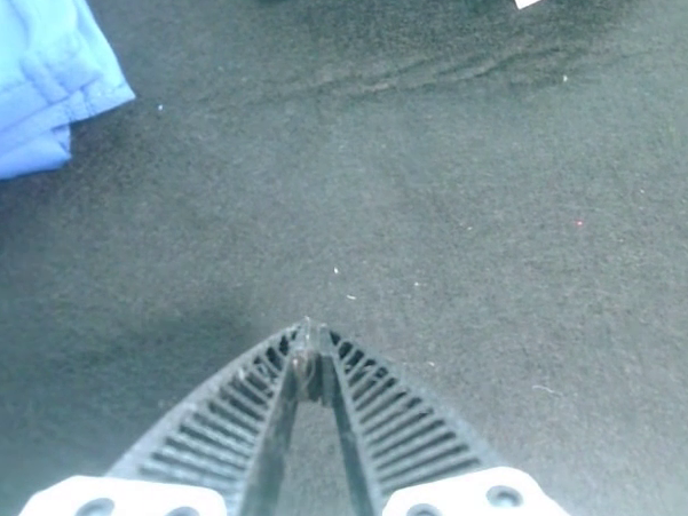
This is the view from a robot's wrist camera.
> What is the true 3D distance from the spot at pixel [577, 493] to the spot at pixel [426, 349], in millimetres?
About 61 mm.
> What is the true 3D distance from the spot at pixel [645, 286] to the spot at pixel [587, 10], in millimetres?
About 118 mm.
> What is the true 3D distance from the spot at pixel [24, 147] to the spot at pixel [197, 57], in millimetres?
About 63 mm.
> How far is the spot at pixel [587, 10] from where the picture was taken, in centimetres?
About 21 cm.
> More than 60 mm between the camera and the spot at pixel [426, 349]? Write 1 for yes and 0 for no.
1
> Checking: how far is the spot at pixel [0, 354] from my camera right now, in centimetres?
About 15 cm.
